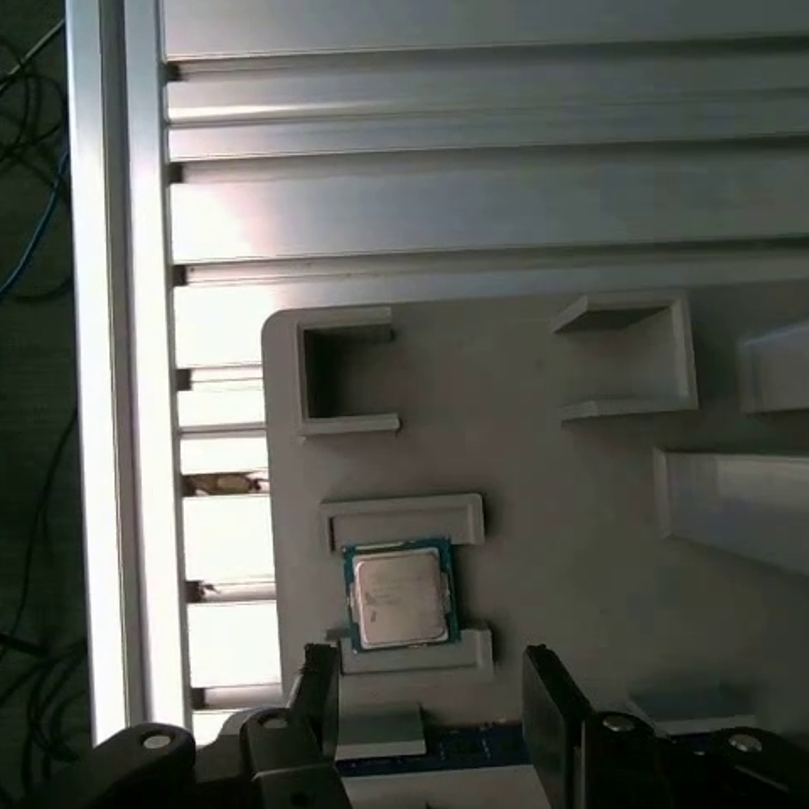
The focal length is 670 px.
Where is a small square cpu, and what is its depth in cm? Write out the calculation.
Location: (401, 582)
Endpoints: (348, 600), (454, 589)
Apparent size = √((454 − 348)² + (600 − 589)²) = 107 px
Real size ≈ 3.7 cm
Depth = focal length × real size ÷ apparent size = 670 × 3.7 ÷ 107 = 23.2 cm
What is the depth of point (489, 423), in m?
0.24
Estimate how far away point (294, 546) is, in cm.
24.4
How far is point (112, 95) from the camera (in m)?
0.26
